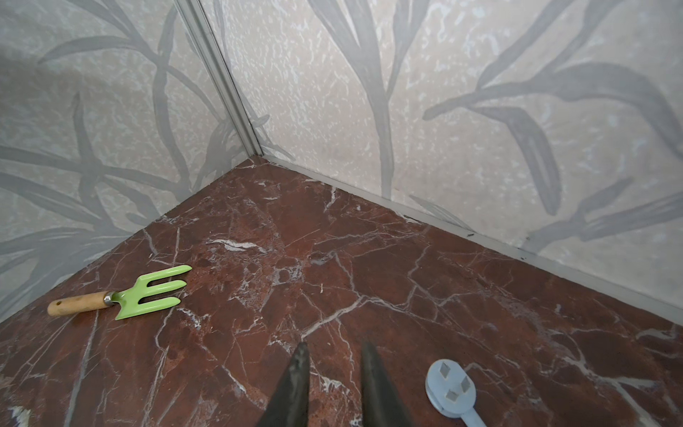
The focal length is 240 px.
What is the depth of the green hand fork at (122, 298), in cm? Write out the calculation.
Real size ≈ 18.3 cm
Edge pixels: (58, 315), (186, 283)
Apparent size = √((186 - 58)² + (315 - 283)²) = 132 px
Depth = focal length × real size / apparent size = 240 × 18.3 / 132 = 33.3 cm
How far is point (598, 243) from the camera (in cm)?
24.6
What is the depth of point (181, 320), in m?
0.31
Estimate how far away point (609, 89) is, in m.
0.18
